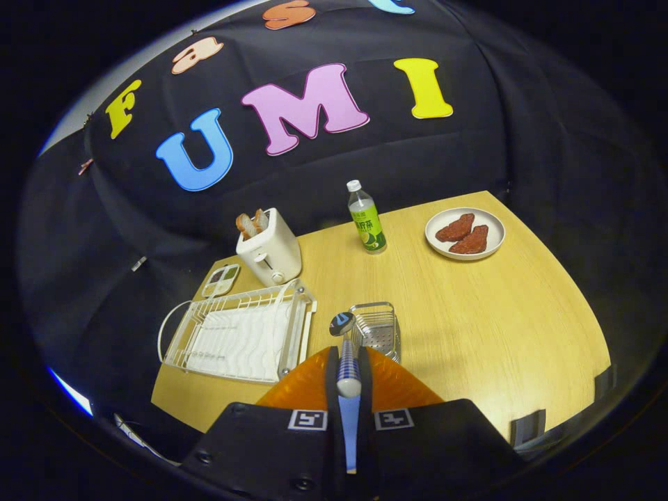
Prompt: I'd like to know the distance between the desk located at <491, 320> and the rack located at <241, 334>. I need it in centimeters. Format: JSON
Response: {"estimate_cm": 55.0}

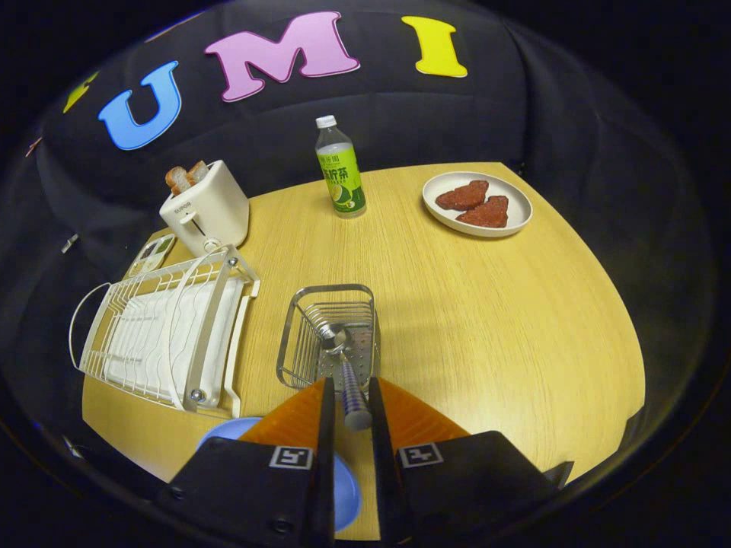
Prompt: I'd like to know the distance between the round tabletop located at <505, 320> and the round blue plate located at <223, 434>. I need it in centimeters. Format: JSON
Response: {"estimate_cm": 36.0}

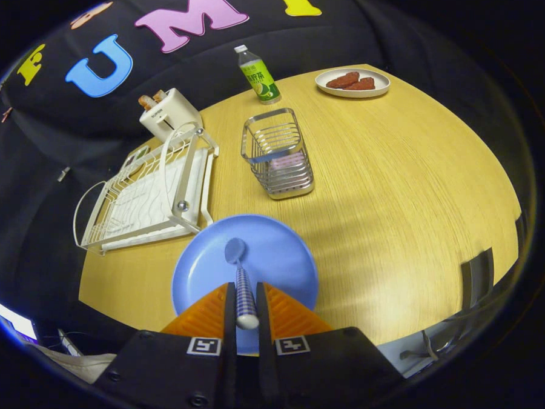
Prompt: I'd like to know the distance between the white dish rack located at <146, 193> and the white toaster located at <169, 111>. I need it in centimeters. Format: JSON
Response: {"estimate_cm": 25.6}

